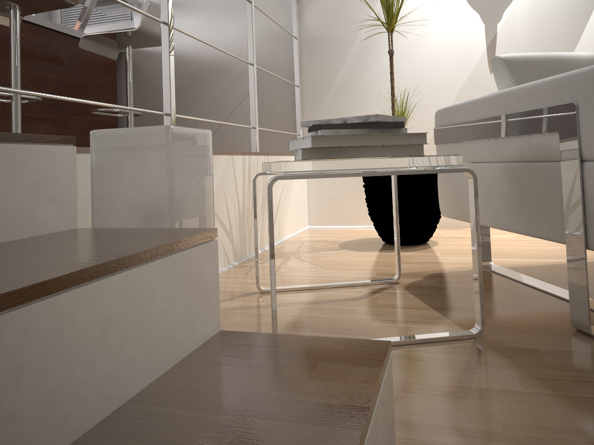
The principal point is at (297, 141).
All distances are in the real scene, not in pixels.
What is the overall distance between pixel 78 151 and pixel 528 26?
8.07 feet

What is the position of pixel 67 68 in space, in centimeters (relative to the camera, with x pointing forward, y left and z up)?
(298, 135, 43)

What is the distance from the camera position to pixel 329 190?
3.06m

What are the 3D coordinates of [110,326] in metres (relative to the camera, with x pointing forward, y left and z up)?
(0.51, 0.19, -0.19)

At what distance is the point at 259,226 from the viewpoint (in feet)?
7.53

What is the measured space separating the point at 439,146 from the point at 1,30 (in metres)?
2.20

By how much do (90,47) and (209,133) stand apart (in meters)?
2.00

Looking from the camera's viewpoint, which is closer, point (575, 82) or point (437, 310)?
point (575, 82)

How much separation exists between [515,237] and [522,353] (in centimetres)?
155

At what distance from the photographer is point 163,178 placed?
99cm

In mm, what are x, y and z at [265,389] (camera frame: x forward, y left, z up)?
(549, 34, -268)

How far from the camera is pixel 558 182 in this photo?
1.16 m

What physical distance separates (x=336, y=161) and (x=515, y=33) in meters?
2.14

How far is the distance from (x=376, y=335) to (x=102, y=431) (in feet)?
2.56

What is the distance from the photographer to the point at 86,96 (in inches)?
123

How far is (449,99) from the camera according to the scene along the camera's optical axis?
9.43 feet

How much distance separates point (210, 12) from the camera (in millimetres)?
3323

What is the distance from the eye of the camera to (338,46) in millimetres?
3069

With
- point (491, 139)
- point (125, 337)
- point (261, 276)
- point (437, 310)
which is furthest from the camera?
point (261, 276)

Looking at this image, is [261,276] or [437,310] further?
[261,276]

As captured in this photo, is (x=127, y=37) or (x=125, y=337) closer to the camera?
(x=125, y=337)

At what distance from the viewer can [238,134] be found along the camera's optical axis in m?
3.24

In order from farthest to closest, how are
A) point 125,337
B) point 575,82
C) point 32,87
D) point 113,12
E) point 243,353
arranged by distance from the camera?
point 113,12, point 32,87, point 575,82, point 243,353, point 125,337
